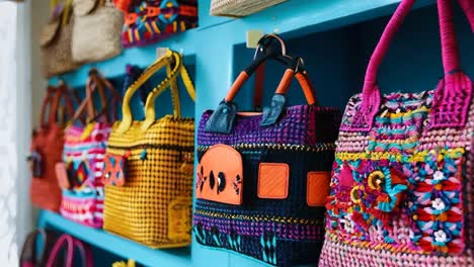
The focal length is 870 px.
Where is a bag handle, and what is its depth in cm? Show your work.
Position in the image: (137, 85)
Opposite edges: (116, 130), (168, 50)
Size in the image = √((168 - 116)² + (130 - 50)²) = 95 px
Real size ≈ 22.2 cm
Distance from the camera = focal length · real size / size in the image = 870 · 22.2 / 95 = 203.3 cm
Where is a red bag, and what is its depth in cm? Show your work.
Position in the image: (49, 149)
Opposite edges: (41, 207), (60, 85)
Size in the image = √((60 - 41)² + (207 - 85)²) = 123 px
Real size ≈ 35.9 cm
Distance from the camera = focal length · real size / size in the image = 870 · 35.9 / 123 = 253.9 cm
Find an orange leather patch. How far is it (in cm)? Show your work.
Position in the image: (220, 175)
Opposite edges: (220, 145), (222, 202)
Size in the image = √((222 - 220)² + (202 - 145)²) = 57 px
Real size ≈ 10.8 cm
Distance from the camera = focal length · real size / size in the image = 870 · 10.8 / 57 = 164.8 cm
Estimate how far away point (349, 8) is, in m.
1.515
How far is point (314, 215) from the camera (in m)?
1.533
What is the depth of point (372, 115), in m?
1.434
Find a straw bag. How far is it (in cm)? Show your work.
Position in the image: (265, 176)
Opposite edges: (253, 257), (288, 67)
Size in the image = √((288 - 253)² + (257 - 67)²) = 193 px
Real size ≈ 34.8 cm
Distance from the camera = focal length · real size / size in the image = 870 · 34.8 / 193 = 156.9 cm
